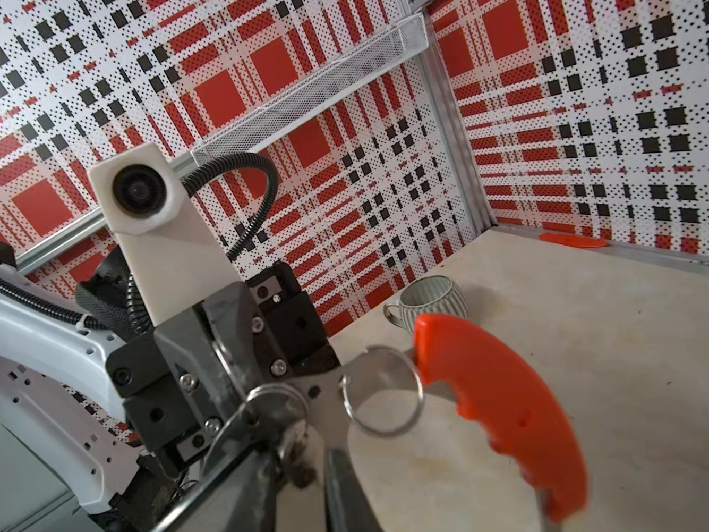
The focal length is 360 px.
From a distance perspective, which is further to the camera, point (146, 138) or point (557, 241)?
point (557, 241)

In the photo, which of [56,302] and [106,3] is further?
[106,3]

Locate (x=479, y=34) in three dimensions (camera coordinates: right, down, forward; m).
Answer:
(0.203, -0.367, 0.661)

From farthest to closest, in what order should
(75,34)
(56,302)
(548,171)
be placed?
(548,171) → (75,34) → (56,302)

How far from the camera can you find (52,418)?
0.326 m

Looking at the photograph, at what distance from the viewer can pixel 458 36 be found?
69.5 cm

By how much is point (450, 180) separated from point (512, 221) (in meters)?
0.155

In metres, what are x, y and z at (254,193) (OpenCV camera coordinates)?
(-0.202, -0.135, 0.688)

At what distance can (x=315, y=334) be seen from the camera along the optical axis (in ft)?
0.616

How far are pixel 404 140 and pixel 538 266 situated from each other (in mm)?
349

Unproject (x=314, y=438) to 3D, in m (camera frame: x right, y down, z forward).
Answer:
(-0.011, 0.042, 0.090)

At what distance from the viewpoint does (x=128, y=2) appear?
54.5cm

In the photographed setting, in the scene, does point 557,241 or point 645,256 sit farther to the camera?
point 557,241

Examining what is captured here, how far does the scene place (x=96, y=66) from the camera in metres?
0.543

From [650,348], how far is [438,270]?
1.236 ft

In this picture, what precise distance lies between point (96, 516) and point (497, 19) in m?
0.854

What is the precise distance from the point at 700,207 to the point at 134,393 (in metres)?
0.693

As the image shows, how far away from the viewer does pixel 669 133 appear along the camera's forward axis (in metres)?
0.531

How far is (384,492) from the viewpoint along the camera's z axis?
1.388 feet

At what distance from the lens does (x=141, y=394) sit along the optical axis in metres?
0.150

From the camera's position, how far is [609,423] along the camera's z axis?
1.318 feet

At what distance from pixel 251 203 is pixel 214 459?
648 mm

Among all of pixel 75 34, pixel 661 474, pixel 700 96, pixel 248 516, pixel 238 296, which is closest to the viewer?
pixel 248 516
